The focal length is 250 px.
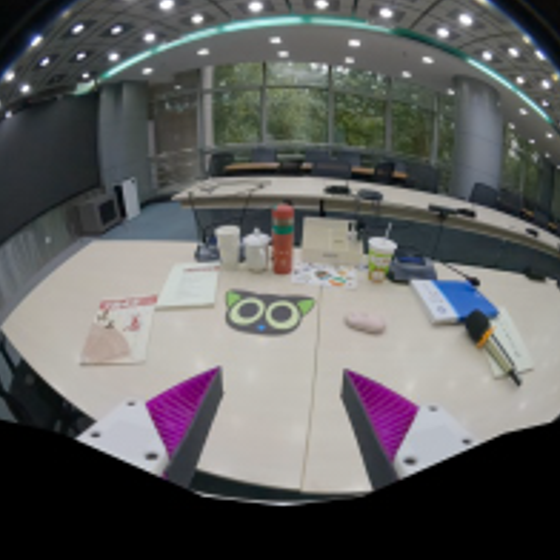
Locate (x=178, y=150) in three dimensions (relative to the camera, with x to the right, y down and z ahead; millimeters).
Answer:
(-2240, -2854, 4636)

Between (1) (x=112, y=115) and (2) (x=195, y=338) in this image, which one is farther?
(1) (x=112, y=115)

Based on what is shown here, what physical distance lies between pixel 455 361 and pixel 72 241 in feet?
15.987

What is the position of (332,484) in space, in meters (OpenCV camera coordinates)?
(0.082, 0.321, 0.284)

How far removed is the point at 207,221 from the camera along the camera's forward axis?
223.9cm

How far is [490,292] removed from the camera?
71.7 centimetres

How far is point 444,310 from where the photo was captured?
0.603m

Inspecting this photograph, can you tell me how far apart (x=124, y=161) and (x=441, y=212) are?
5.149 metres

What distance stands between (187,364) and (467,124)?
15.174 feet

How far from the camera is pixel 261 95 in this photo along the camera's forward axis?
160.11 inches

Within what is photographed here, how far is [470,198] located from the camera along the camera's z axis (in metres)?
2.708

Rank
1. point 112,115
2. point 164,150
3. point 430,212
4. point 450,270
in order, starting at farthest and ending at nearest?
1. point 164,150
2. point 112,115
3. point 430,212
4. point 450,270

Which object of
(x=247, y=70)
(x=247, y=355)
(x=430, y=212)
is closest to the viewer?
(x=247, y=355)

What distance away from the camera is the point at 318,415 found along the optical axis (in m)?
0.403

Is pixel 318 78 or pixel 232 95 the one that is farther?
pixel 232 95

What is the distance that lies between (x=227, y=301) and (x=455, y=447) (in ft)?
2.212

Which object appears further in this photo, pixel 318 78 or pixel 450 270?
pixel 318 78

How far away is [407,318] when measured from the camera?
2.051 ft

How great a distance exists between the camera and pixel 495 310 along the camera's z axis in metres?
0.575

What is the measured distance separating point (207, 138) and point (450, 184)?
495.8 centimetres

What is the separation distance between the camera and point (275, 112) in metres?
4.290

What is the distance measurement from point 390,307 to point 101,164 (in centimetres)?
497.5

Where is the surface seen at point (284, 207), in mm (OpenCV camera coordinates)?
(13, -218, 728)
